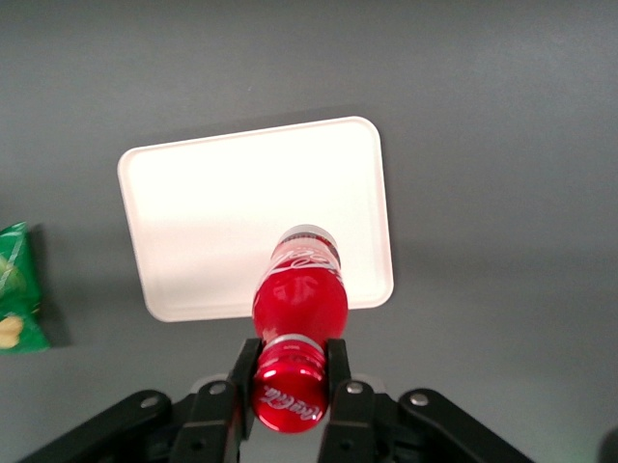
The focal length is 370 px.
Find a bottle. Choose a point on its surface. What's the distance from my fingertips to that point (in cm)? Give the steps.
Where the fingertips would meet: at (290, 359), depth ≈ 15.5 cm
Bottle: at (301, 299), depth ≈ 17.5 cm
Ahead = object depth - fingertip depth = 17.5 - 15.5 = 2.0 cm
Right of the fingertips ≈ 0.4 cm
Down from the fingertips ≈ -2.2 cm
Distance = √(ahead² + right² + down²) = √(2.0² + 0.4² + (-2.2)²) = 3.0 cm
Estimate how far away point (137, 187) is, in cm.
55.9
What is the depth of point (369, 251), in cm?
53.6
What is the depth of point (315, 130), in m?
0.514
